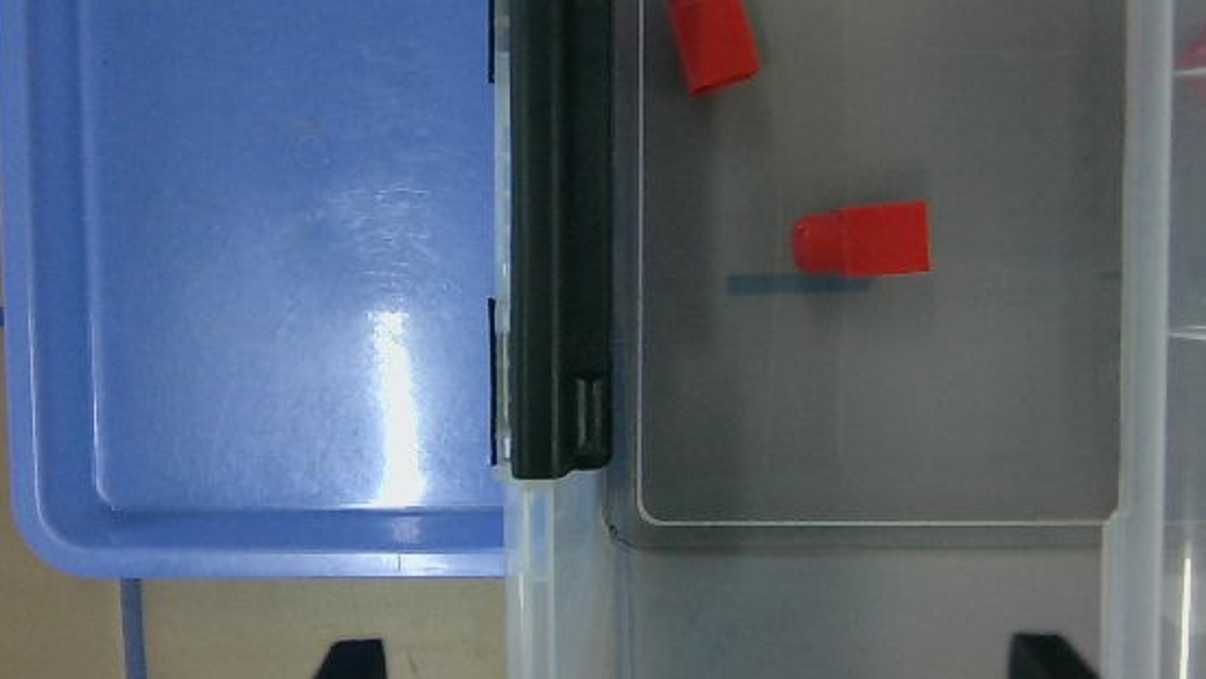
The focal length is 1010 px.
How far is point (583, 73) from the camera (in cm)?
31.2
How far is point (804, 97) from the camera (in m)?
0.477
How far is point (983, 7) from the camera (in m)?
0.476
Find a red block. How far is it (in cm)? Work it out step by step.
Location: (865, 239)
Edges: (792, 248), (925, 235)
Size in pixels = √((925 − 792)² + (248 − 235)²) = 134 px
Real size ≈ 5.8 cm
Depth = focal length × real size ÷ size in pixels = 1010 × 5.8 ÷ 134 = 43.7 cm
